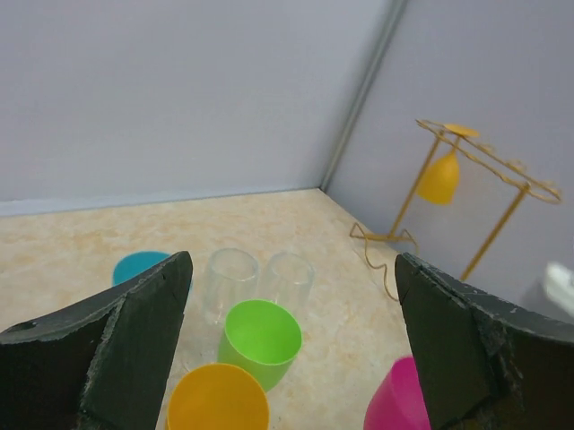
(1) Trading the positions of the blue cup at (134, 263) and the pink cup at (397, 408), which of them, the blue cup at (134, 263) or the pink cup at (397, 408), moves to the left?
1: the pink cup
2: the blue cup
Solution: 1
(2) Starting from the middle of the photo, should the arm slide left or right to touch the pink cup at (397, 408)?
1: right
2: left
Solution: 1
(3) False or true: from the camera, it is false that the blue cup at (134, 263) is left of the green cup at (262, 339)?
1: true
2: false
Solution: 2
